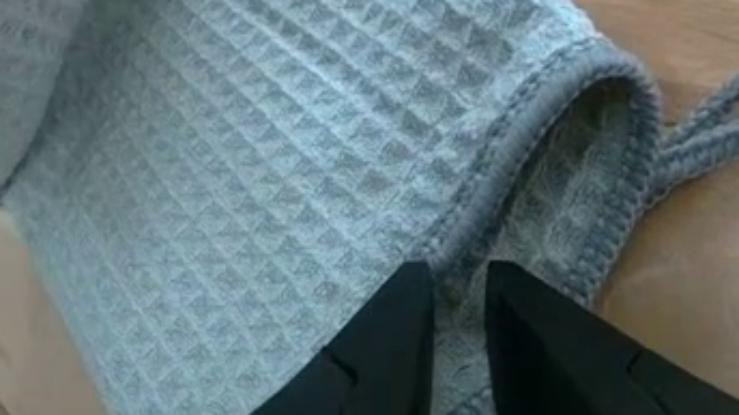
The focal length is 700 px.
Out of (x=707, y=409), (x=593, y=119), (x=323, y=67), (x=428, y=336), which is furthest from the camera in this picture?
(x=323, y=67)

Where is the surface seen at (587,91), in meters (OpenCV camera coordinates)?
(0.034, -0.018, 0.107)

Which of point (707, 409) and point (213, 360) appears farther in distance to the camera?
point (213, 360)

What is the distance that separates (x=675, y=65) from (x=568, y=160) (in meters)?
0.023

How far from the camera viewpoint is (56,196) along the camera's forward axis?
182 millimetres

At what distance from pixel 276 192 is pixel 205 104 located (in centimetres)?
3.2

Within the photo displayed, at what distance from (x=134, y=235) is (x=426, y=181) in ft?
0.259

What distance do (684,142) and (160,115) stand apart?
4.54 inches

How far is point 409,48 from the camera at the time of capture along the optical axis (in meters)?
0.121

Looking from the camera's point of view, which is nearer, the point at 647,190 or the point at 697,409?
the point at 697,409

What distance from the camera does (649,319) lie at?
0.332 ft

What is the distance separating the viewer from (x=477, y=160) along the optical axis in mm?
108

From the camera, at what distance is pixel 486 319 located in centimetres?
10.3

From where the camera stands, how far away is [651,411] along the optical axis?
0.061m

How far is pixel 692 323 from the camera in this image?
9.8 centimetres

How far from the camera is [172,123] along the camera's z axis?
0.162 meters

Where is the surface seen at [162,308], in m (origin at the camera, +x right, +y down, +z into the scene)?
(-0.044, 0.021, 0.152)

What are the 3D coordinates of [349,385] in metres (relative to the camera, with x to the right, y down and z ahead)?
(-0.002, 0.017, 0.068)

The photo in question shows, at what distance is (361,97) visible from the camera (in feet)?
0.421

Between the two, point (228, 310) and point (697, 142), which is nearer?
point (697, 142)

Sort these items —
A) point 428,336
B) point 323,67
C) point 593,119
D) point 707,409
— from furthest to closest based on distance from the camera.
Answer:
point 323,67, point 593,119, point 428,336, point 707,409

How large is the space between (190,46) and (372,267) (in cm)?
7.6
